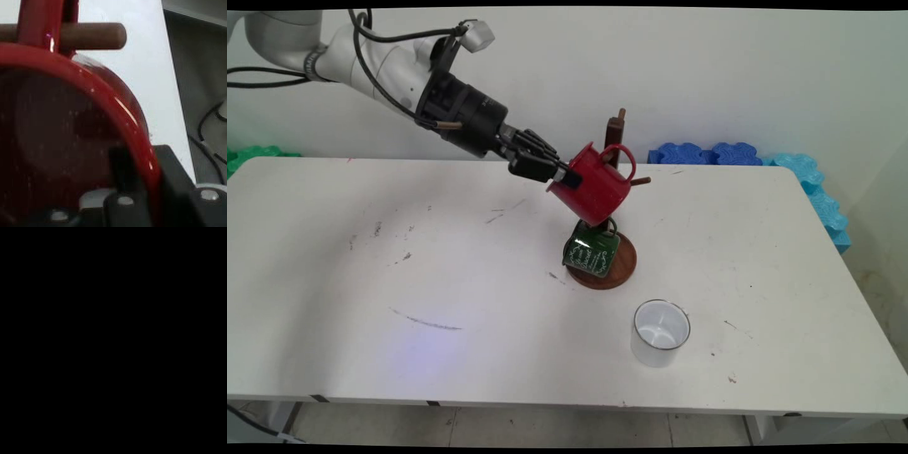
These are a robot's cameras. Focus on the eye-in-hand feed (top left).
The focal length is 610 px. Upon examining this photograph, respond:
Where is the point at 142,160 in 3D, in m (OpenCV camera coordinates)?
(0.008, 0.014, 0.176)

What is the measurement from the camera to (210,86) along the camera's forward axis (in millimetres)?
1594

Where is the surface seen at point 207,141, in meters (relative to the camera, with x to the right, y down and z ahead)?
(0.213, 0.065, 1.439)

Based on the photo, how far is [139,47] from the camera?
0.680 meters

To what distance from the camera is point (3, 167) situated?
0.248 metres

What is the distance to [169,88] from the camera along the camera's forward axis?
65.9 centimetres

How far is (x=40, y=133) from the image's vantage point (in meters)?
0.242

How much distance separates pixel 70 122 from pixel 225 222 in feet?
0.351

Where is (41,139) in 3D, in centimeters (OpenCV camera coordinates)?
(-2.9, 1.1, 24.2)

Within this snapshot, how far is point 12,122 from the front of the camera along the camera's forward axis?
24.1 cm

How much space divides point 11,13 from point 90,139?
0.421m

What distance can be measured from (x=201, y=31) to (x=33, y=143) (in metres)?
1.531

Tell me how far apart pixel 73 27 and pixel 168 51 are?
49.5 cm

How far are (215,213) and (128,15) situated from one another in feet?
1.906

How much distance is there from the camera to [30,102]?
237 mm

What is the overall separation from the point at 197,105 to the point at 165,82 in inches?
34.39

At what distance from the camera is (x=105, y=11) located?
2.286 ft

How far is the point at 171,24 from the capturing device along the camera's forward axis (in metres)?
1.699
